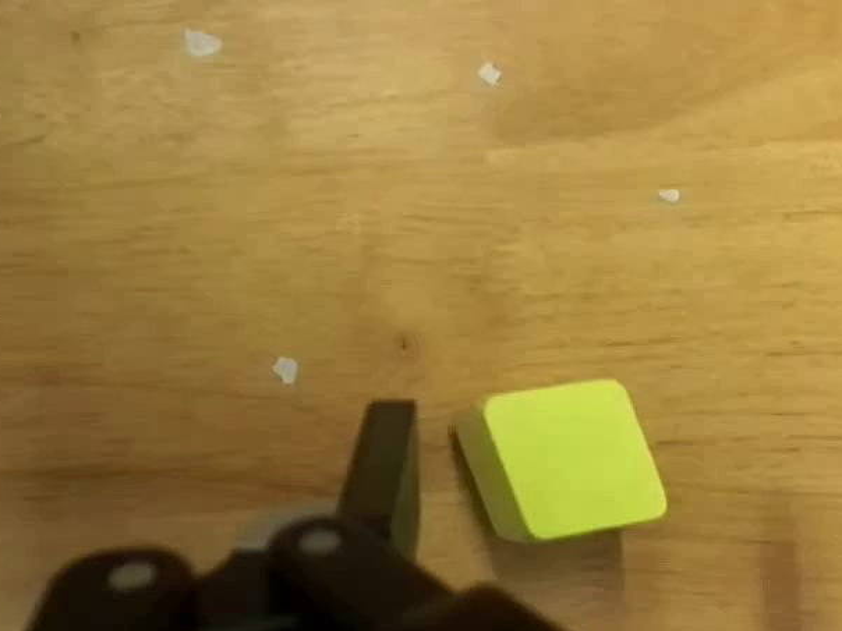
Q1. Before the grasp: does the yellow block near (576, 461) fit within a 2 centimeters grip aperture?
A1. no

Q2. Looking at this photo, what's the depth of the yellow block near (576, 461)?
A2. That's 0.212 meters.

